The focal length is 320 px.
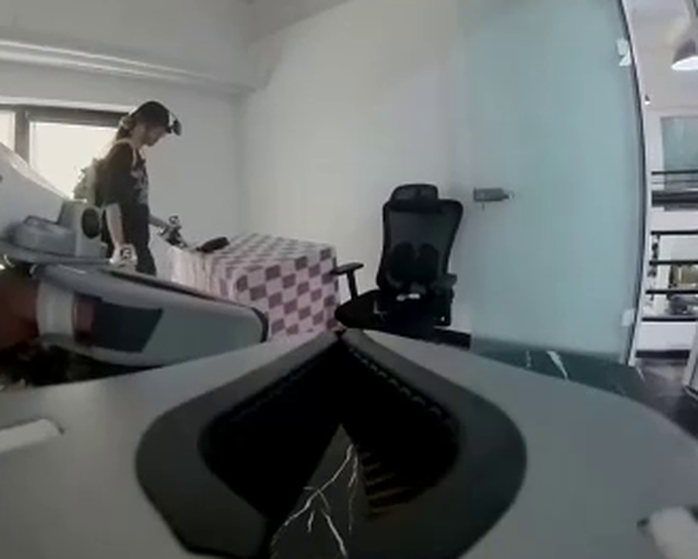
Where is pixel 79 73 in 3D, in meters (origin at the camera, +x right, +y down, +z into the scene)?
(-2.203, -1.459, 1.721)

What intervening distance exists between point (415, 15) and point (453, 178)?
1.126 m

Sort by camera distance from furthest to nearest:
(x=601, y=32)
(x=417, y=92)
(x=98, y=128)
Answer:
(x=98, y=128), (x=417, y=92), (x=601, y=32)

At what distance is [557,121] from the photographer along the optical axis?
4.527ft

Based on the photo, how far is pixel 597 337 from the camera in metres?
1.629

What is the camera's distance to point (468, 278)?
6.387 ft

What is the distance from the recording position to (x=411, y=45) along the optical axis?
1.665 m

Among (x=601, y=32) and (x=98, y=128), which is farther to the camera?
(x=98, y=128)

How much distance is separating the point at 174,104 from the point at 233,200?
1.091 meters

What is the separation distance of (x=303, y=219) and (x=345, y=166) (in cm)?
62.3

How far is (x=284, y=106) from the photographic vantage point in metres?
2.435

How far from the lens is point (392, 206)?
2.030m

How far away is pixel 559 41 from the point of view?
1201 mm

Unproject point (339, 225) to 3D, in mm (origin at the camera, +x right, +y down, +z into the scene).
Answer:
(-73, -403, 2417)

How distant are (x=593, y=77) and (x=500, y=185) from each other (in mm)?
790

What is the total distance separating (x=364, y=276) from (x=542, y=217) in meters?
1.276

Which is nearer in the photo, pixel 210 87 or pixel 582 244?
pixel 582 244

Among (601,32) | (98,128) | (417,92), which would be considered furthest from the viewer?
(98,128)

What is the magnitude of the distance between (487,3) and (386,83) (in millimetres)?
842

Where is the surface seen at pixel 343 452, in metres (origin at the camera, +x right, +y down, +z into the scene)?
(-0.009, 0.298, 0.557)

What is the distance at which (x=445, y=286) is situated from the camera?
159.6cm

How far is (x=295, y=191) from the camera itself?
2.603 meters

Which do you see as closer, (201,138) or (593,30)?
(593,30)
